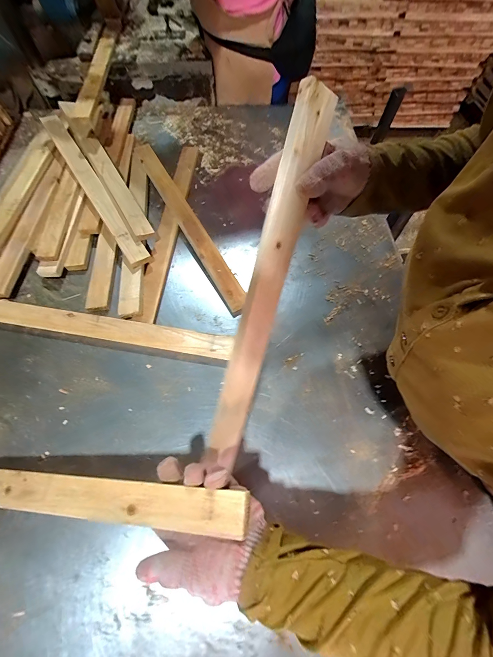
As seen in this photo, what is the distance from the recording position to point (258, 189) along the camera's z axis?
11.46 inches

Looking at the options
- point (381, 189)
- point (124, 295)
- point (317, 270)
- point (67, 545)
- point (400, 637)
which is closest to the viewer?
point (400, 637)

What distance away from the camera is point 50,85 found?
827 millimetres

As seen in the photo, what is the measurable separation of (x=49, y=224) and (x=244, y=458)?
1.954 ft

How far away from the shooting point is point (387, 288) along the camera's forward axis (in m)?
0.557

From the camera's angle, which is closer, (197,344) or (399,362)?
(399,362)

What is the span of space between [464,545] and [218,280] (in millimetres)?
544

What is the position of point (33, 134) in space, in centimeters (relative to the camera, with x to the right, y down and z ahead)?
(-58.9, -53.6, 78.6)

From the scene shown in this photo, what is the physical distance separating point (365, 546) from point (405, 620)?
0.657 ft

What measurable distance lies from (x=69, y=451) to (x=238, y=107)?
38.46 inches

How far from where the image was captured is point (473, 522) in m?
0.394

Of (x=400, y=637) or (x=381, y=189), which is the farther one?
(x=381, y=189)

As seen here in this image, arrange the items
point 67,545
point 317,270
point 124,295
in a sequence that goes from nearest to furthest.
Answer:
point 67,545 → point 124,295 → point 317,270

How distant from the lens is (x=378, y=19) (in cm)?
125.0

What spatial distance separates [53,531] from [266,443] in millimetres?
313

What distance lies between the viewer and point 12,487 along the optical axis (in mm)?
346

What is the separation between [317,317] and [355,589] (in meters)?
0.389

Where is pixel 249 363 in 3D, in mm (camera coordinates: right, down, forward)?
(3, 41, 338)

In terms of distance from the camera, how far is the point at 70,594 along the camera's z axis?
1.174 feet

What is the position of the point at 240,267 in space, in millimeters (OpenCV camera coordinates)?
(-12, -134, 621)

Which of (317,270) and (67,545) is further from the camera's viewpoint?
(317,270)

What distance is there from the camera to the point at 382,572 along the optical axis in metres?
0.234

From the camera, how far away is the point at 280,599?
24.1 cm
